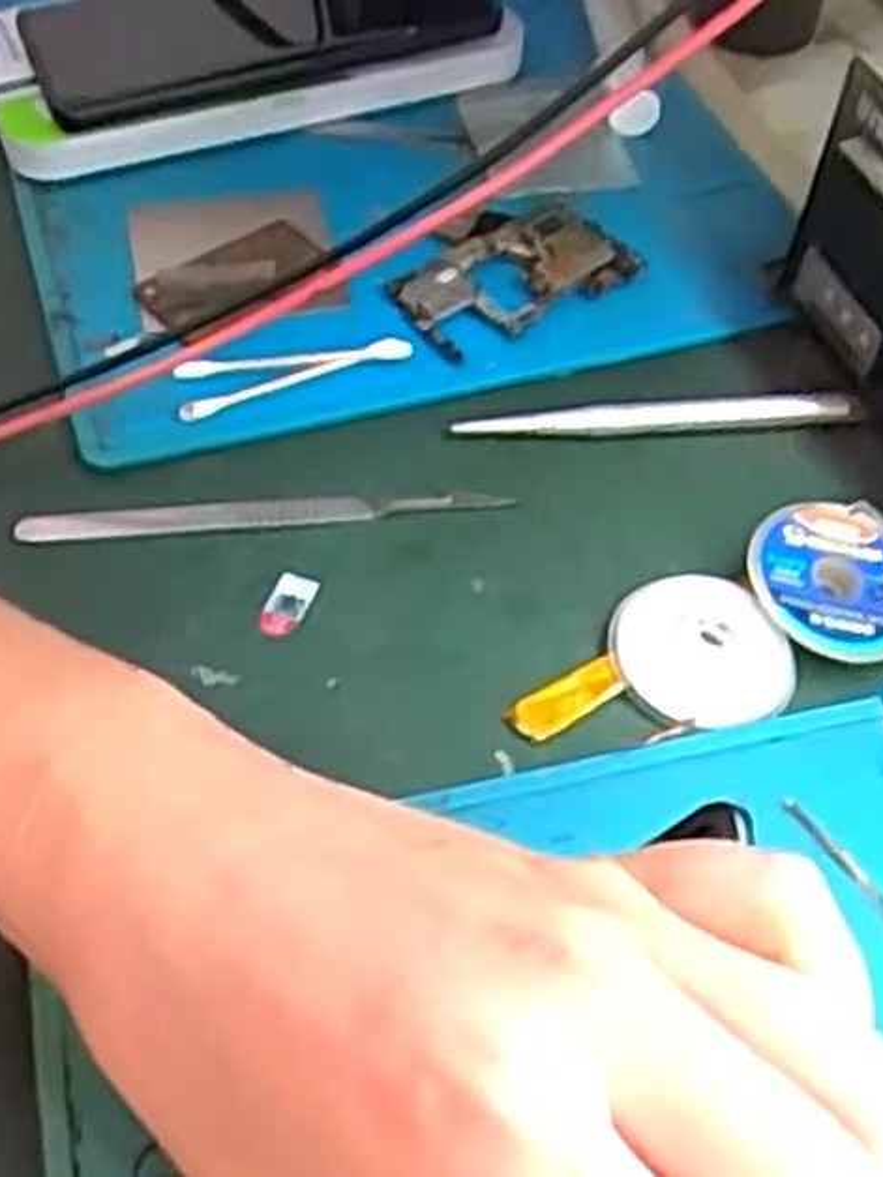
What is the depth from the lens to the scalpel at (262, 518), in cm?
35.6
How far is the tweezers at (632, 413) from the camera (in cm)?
37.2
